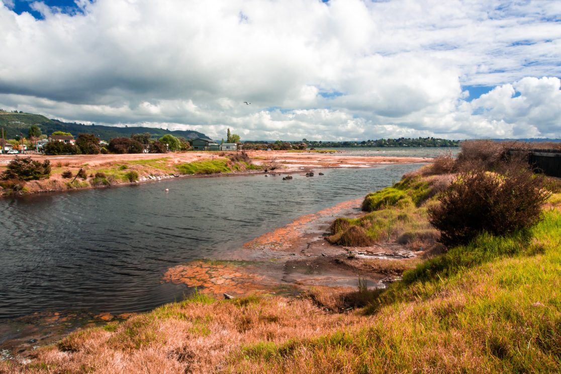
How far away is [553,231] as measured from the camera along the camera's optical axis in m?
8.12

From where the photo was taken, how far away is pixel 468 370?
3812 mm

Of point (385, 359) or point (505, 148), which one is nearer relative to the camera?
point (385, 359)

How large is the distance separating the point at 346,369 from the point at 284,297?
6.20 metres

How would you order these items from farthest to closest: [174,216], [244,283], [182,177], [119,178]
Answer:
[182,177], [119,178], [174,216], [244,283]

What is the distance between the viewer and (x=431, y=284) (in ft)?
24.1

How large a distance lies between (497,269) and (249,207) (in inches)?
964

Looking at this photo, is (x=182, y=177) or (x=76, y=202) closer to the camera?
(x=76, y=202)

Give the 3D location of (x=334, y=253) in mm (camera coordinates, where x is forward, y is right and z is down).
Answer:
(15211, 2802, 3453)

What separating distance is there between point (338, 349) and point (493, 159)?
30.2 metres

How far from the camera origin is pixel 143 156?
79875 mm

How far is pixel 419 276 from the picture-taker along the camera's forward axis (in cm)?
838

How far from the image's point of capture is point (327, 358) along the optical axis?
455 centimetres

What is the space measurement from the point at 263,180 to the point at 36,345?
1894 inches

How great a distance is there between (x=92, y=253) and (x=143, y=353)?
13692mm

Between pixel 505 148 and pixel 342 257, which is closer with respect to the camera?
pixel 342 257

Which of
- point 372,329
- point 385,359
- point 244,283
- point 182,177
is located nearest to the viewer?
point 385,359

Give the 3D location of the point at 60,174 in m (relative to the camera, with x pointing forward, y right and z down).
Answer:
(44.09, -33.05, -1.93)

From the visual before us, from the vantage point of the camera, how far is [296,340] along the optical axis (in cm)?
550

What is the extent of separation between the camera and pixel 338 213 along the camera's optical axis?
25641mm

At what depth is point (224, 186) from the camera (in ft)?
155

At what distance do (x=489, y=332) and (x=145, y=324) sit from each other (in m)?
7.48

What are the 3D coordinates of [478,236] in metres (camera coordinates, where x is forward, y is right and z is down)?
(8.78, 5.94, 1.48)
